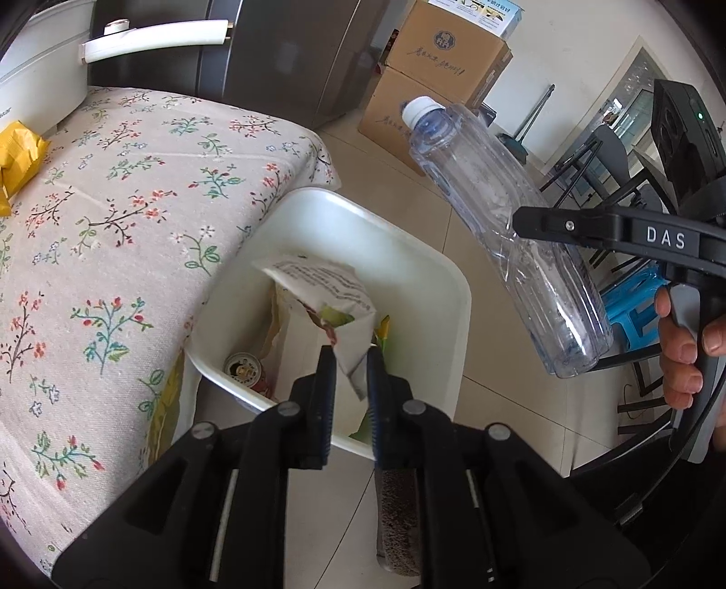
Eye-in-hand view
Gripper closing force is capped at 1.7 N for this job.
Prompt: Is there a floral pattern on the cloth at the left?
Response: Yes, it's floral.

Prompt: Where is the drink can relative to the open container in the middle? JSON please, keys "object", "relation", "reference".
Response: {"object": "drink can", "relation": "in", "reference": "open container"}

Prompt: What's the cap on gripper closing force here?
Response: The gripper closing force is capped at 1.7 N.

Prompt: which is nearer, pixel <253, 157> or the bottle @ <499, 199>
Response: bottle @ <499, 199>

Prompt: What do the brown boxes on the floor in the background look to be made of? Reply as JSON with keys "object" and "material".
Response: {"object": "brown boxes", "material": "cardboard"}

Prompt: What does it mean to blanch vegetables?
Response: Boil briefly, then chill in ice water.

